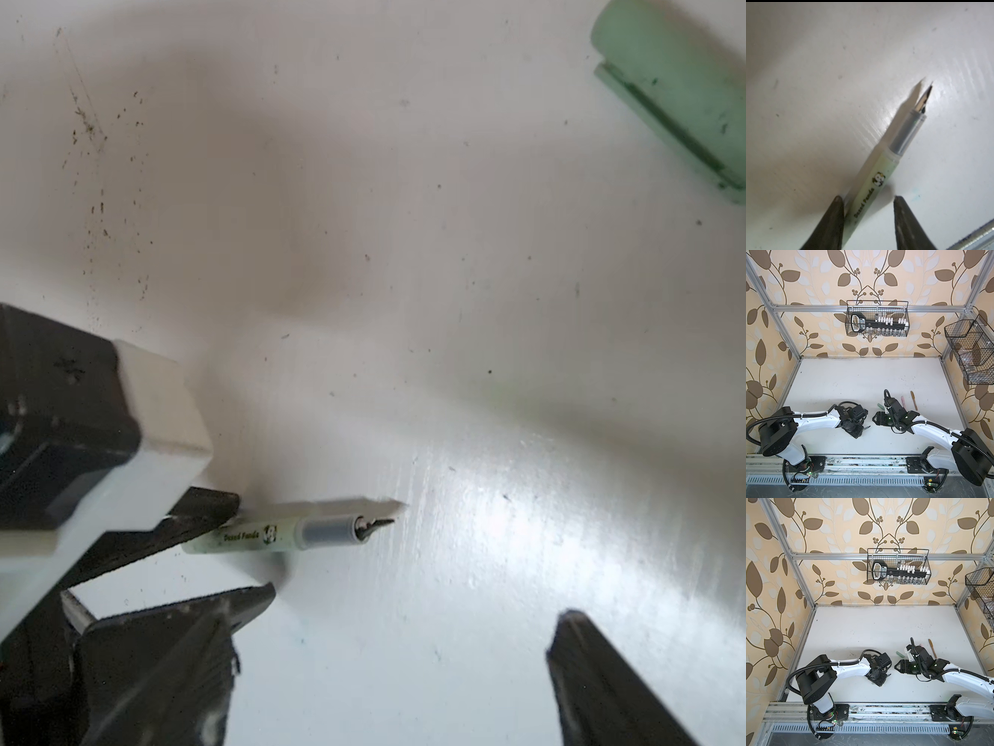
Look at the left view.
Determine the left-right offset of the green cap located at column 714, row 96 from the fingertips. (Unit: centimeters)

6.9 to the right

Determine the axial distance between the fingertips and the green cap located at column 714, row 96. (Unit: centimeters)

5.5

